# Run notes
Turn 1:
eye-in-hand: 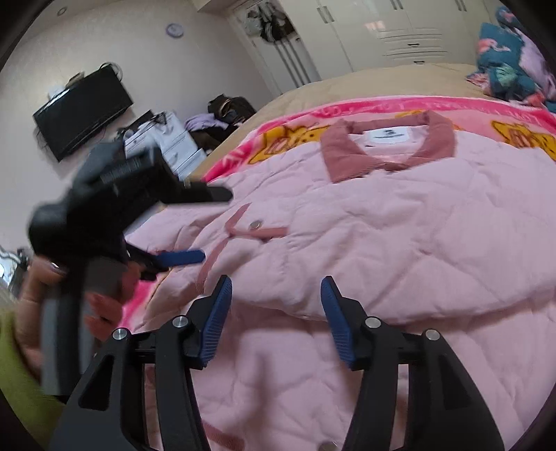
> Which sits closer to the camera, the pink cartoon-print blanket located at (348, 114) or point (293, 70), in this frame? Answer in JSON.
{"estimate": "pink cartoon-print blanket located at (348, 114)"}
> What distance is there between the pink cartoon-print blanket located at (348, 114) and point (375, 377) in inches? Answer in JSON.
{"estimate_in": 23.4}
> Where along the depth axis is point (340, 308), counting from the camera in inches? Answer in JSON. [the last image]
{"estimate_in": 3.5}
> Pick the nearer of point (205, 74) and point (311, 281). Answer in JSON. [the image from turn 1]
{"estimate": "point (311, 281)"}
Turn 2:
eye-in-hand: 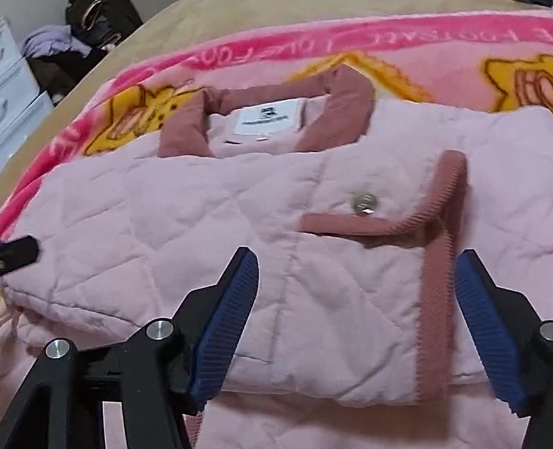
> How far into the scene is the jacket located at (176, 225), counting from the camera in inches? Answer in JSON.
{"estimate_in": 9.6}
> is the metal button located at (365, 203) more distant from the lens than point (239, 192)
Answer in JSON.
{"estimate": false}
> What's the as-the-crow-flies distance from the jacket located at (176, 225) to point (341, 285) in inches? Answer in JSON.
{"estimate_in": 4.6}
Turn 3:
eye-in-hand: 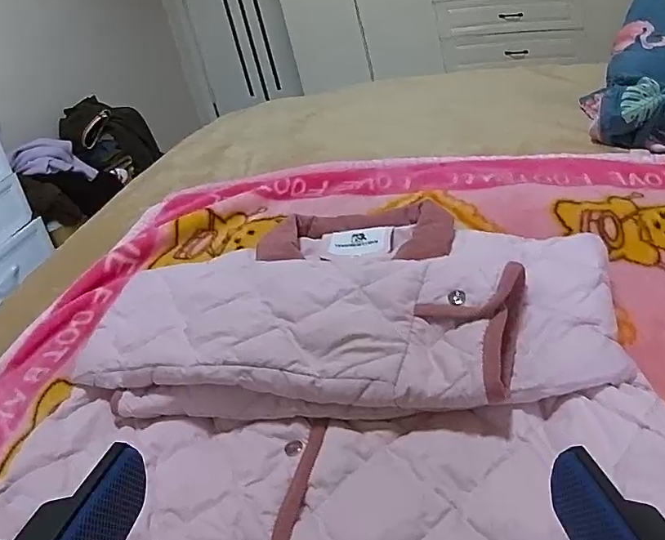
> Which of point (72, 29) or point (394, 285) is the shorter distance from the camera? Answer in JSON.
{"estimate": "point (394, 285)"}
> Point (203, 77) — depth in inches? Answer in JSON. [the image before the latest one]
{"estimate_in": 23.0}
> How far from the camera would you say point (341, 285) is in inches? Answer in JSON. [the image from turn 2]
{"estimate_in": 7.6}
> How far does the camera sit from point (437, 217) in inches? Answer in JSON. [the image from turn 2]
{"estimate_in": 7.2}
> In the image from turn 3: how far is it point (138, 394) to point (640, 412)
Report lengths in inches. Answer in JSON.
{"estimate_in": 16.6}
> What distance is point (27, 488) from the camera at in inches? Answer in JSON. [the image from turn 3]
{"estimate_in": 14.1}
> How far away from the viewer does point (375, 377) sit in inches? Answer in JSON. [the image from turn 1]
{"estimate_in": 1.9}
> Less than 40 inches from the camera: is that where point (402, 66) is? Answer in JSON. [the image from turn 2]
{"estimate": true}
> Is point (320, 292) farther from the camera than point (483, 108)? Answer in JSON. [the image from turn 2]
{"estimate": false}
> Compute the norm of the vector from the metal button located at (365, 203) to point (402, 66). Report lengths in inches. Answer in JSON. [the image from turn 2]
{"estimate_in": 12.2}
